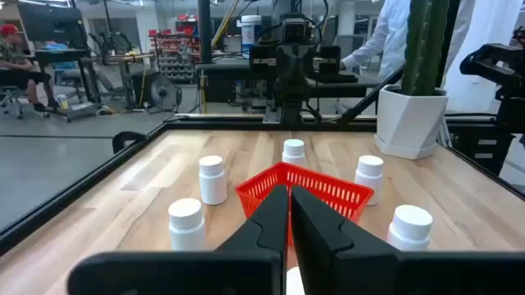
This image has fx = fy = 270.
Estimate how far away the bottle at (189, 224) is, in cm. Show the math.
Real size ≈ 3.6 cm
Endpoints: (169, 225), (204, 224)
Size in pixels = √((204 − 169)² + (225 − 224)²) = 35 px
Depth = focal length × real size / size in pixels = 270 × 3.6 / 35 = 27.8 cm
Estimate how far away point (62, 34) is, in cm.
325.1
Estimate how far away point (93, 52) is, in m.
3.529
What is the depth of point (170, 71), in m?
3.696
